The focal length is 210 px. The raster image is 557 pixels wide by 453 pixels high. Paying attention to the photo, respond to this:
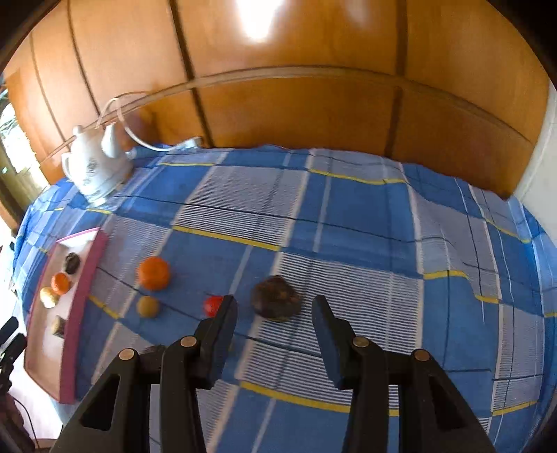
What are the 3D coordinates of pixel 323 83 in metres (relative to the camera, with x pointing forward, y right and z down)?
(0.280, 0.082, -0.269)

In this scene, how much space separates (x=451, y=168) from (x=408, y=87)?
0.191 metres

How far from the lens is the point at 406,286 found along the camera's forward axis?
0.203 metres

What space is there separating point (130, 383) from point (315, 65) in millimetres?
413

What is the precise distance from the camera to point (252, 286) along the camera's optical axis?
0.750 ft

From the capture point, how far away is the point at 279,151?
37.5cm

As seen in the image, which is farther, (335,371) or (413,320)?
(413,320)

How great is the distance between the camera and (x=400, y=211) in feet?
0.847

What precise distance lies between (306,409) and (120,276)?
29.0 centimetres

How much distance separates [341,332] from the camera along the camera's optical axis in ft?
0.279

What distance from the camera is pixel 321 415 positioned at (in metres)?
0.140

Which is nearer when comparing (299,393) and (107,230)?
(299,393)

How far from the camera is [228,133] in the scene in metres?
0.410

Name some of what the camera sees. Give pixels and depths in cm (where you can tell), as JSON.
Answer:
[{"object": "blue checked cloth", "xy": [347, 216], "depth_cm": 27.0}, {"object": "yellow-brown fruit", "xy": [148, 306], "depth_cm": 20.2}, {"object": "red tomato", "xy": [212, 306]}]

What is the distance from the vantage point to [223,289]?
0.752ft

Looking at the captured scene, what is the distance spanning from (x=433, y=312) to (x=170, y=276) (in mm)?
304

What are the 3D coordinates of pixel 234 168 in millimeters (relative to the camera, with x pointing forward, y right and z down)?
(361, -72, -134)
